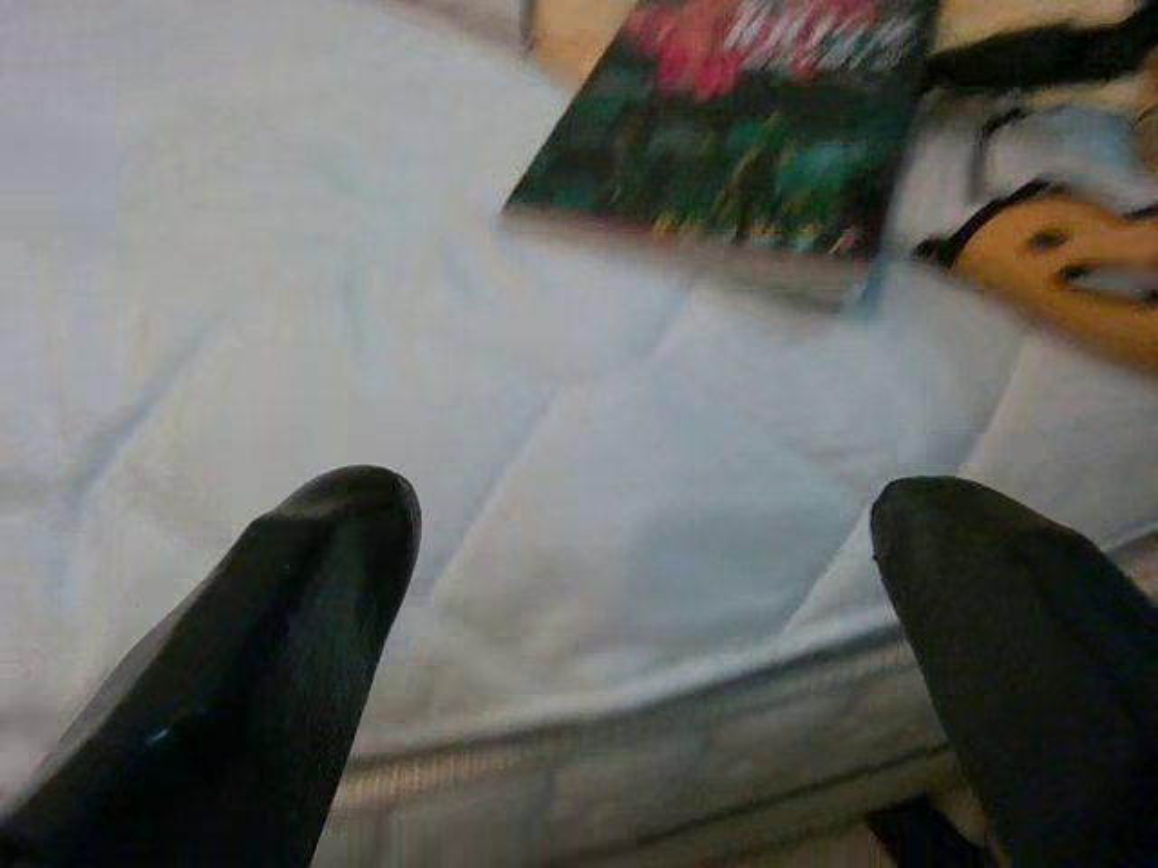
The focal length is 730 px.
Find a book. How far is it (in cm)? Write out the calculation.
Pixel: (733, 134)
Endpoints: (591, 76), (901, 156)
Size in pixels = √((901 - 591)² + (156 - 76)²) = 320 px
Actual size ≈ 13.3 cm
Distance from the camera = focal length · actual size / size in pixels = 730 · 13.3 / 320 = 30.3 cm
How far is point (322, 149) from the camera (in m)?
0.314
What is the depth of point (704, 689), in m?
0.238
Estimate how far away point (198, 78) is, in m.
0.356
